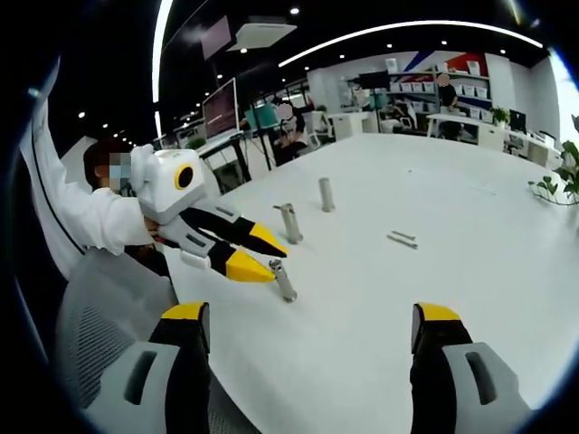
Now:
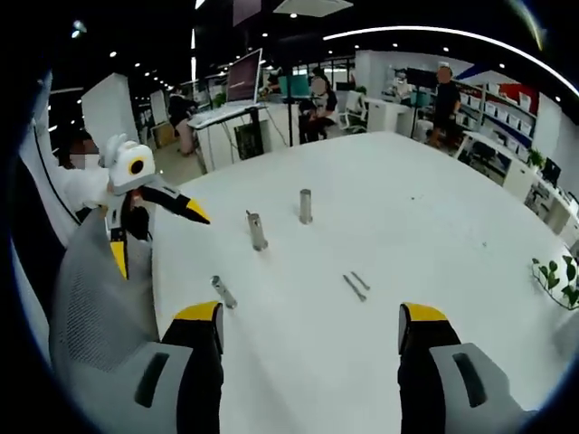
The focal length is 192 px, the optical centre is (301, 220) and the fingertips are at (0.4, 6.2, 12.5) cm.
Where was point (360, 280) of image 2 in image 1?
[402, 235]
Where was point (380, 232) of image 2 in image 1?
[397, 200]
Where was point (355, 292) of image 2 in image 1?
[405, 244]
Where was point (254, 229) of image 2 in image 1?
[289, 221]
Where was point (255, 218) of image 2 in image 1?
[289, 206]
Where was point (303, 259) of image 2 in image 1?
[343, 237]
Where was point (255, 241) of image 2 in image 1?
[291, 236]
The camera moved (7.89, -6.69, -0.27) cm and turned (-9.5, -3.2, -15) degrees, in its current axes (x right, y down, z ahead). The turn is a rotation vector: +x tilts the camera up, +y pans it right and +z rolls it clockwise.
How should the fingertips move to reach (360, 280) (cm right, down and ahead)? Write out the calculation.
Match in image 1: (402, 235)
Lens distortion: too large to triangulate
Depth ≈ 26.5 cm
Right of the camera ≈ 8.7 cm
Down from the camera ≈ 8.8 cm
From the fingertips = (right, down, depth) − fingertips = (8.7, 8.8, 26.5) − (0.4, 6.2, 12.5) = (8.3, 2.6, 14.0) cm
Would closing now pinch that exact spot? no
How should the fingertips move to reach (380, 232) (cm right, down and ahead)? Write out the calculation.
Match in image 1: (397, 200)
Lens distortion: too large to triangulate
Depth ≈ 34.0 cm
Right of the camera ≈ 14.9 cm
Down from the camera ≈ 2.3 cm
From the fingertips = (right, down, depth) − fingertips = (14.9, 2.3, 34.0) − (0.4, 6.2, 12.5) = (14.5, -3.9, 21.5) cm
Would closing now pinch that exact spot? no
